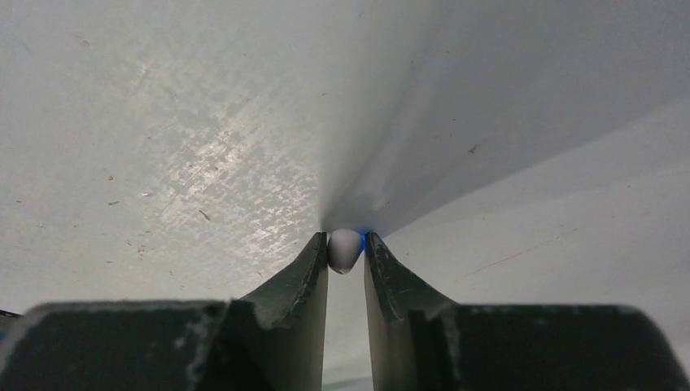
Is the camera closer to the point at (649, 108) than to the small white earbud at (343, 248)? Yes
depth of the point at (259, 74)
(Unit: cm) Around 9.2 cm.
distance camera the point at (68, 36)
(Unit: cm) 8.6 cm or so.
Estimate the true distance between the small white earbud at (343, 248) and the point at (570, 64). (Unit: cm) Looks like 9.6 cm.
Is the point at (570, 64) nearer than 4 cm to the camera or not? No
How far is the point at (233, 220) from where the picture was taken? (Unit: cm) Looks like 14.7 cm.
